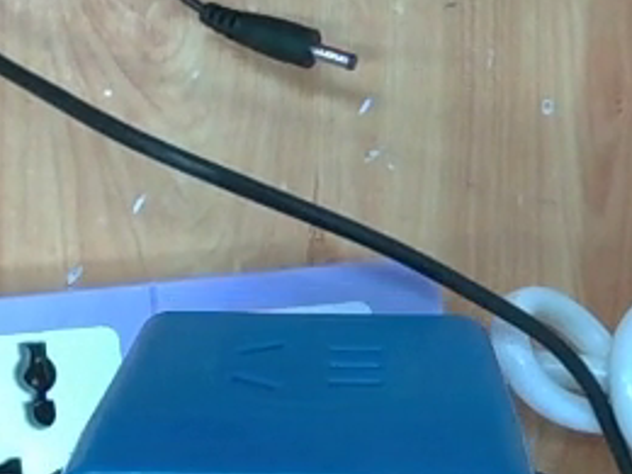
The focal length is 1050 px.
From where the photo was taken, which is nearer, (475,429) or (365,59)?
(475,429)

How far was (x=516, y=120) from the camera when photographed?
0.773 ft

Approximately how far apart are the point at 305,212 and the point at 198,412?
0.309 ft

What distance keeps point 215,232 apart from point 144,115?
1.17 inches

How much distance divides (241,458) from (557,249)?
0.130 m

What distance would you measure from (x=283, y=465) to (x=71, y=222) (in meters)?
0.126

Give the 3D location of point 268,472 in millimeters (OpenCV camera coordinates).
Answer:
(-5, 28, 121)

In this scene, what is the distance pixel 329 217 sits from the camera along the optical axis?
225 mm

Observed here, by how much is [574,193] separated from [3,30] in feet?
0.428

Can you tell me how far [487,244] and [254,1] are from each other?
74mm

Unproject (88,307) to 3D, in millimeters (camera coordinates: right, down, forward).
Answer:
(-44, 14, 203)

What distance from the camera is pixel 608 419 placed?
212 millimetres

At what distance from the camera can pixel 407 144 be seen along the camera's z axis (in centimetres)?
23.5

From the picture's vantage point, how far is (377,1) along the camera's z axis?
0.236 meters

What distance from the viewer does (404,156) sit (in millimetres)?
235

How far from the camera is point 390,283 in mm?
227

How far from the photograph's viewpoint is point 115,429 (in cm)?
13.2

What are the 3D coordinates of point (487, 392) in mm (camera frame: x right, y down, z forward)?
(24, 21, 142)

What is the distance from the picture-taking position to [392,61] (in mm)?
236
